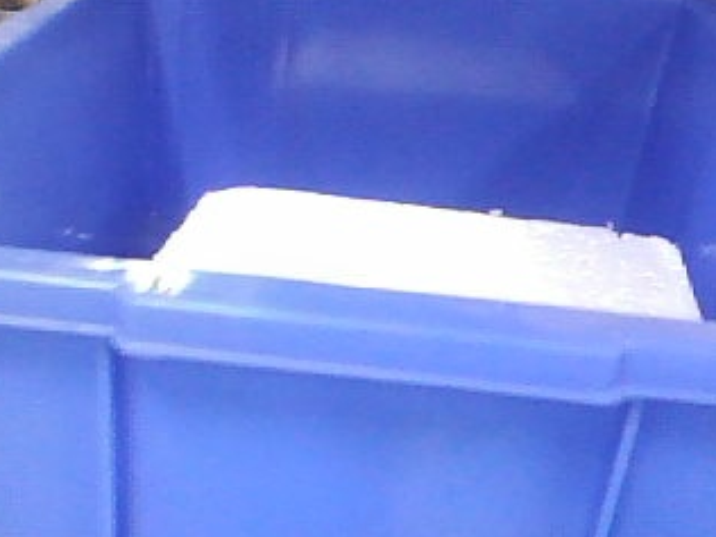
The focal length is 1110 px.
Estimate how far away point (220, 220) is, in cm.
57.7
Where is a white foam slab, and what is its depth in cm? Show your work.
Position in the image: (418, 257)
Endpoints: (168, 239), (684, 264)
Apparent span = sqrt((684 - 168)^2 + (264 - 239)^2) = 517 px
Actual span ≈ 25.4 cm
Depth = focal length * actual span / apparent span = 1110 * 25.4 / 517 = 54.5 cm
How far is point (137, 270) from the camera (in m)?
0.282
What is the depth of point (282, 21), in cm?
69.1
